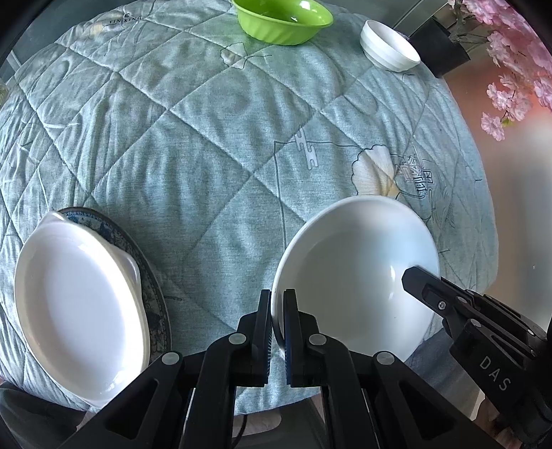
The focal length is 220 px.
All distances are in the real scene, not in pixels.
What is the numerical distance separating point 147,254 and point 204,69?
19.1 centimetres

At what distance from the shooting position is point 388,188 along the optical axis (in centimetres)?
20.6

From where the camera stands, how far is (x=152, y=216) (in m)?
0.152

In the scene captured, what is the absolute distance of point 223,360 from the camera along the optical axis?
6.2cm

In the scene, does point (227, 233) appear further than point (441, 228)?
No

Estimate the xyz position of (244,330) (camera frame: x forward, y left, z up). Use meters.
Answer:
(0.085, 0.013, -0.045)

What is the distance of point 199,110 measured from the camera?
172mm

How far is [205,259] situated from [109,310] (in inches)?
3.75

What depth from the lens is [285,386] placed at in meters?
0.156

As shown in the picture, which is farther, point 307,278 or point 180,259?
point 180,259

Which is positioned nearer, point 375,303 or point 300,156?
point 375,303

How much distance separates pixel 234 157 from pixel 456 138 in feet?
1.260

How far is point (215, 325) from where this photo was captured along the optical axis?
0.152 metres

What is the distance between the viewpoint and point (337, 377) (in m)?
0.054

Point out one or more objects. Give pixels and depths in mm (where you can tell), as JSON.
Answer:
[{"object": "quilted teal cloth", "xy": [207, 151], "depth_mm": 169}, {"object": "green bowl", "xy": [283, 16]}, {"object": "black pot", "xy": [439, 48]}, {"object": "small white bowl", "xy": [390, 45]}, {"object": "blue patterned plate", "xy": [154, 294], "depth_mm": 133}, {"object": "large white bowl", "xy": [350, 261], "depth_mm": 143}]

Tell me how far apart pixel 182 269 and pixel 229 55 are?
0.228m

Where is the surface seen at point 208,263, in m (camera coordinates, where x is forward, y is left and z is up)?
(0.158, 0.051, -0.029)

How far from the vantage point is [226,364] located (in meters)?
0.060
